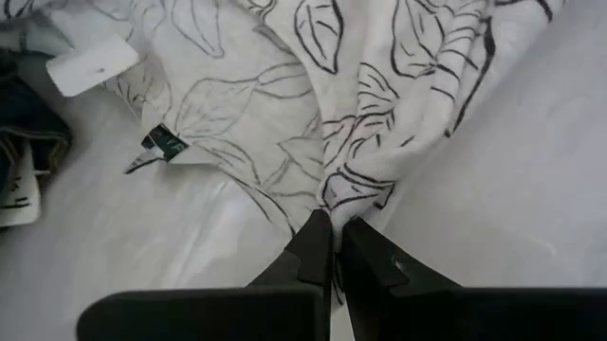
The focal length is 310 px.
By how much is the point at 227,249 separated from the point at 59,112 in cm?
11.5

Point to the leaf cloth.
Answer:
(334, 205)

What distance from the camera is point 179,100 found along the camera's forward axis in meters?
0.14

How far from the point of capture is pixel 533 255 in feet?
0.41

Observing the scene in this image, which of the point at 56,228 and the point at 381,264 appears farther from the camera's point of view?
the point at 56,228

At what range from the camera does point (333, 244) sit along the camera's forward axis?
84 mm

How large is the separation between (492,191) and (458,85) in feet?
0.16

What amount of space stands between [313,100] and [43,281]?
0.514 feet

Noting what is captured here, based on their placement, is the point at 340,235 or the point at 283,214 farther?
the point at 283,214

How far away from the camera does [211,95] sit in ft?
0.47

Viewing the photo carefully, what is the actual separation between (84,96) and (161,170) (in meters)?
0.06

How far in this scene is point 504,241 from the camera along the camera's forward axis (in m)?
0.13

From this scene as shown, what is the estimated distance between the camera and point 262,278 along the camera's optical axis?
6.1cm

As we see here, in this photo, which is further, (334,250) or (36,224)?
(36,224)

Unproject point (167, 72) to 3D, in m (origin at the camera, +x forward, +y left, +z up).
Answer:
(0.149, 0.068, 0.049)

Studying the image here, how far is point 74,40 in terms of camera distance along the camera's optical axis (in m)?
0.16

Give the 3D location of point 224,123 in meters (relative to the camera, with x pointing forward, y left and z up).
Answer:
(0.142, 0.038, 0.023)

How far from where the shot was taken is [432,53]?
0.423 feet
